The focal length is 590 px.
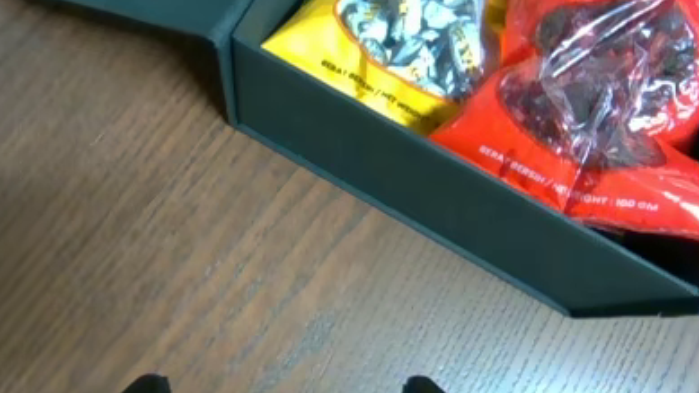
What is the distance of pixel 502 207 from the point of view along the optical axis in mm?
210

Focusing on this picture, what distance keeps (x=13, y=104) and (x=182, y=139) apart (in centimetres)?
8.1

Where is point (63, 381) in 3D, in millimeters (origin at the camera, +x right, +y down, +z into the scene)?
(-121, 78, 233)

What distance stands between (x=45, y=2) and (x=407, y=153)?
19.7 cm

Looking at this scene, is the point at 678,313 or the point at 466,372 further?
the point at 466,372

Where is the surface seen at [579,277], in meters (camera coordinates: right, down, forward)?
(0.086, 0.031, 0.232)

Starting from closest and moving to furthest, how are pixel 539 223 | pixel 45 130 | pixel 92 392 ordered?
pixel 539 223 → pixel 92 392 → pixel 45 130

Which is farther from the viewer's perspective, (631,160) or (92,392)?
(92,392)

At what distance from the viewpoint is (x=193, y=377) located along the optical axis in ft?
0.795

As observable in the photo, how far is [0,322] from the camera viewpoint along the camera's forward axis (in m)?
0.234

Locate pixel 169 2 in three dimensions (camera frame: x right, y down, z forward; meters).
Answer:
(-0.067, -0.072, 0.210)

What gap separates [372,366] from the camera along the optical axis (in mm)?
256

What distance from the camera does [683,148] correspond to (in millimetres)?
241

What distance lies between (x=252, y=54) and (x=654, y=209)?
145 mm

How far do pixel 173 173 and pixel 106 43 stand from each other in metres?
0.074

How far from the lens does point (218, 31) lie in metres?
0.196

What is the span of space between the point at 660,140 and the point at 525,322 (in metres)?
0.095

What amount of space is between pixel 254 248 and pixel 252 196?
0.95 inches

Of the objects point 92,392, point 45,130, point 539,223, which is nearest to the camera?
point 539,223

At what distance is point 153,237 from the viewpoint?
25.3 cm

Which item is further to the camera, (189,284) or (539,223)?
(189,284)

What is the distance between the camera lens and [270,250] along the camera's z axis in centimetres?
26.0

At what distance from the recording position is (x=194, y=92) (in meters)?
0.272
